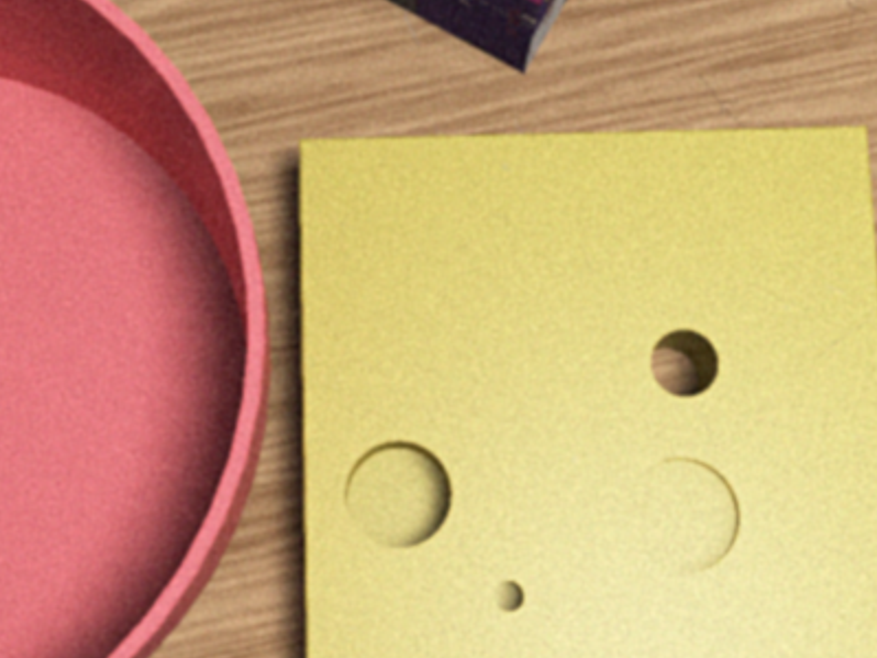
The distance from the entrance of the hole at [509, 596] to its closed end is 1.2 centimetres.
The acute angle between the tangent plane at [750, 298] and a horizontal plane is 0 degrees.
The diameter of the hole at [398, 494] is 2.2 centimetres.
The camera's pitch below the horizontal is 81 degrees.
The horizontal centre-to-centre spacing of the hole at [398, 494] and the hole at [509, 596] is 3.1 centimetres.
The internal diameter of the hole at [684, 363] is 1.5 centimetres.
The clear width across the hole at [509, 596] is 0.6 centimetres.
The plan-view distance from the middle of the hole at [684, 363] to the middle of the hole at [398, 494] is 6.6 centimetres.
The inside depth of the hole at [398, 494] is 1.7 centimetres.
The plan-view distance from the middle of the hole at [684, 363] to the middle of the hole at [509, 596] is 6.1 centimetres.
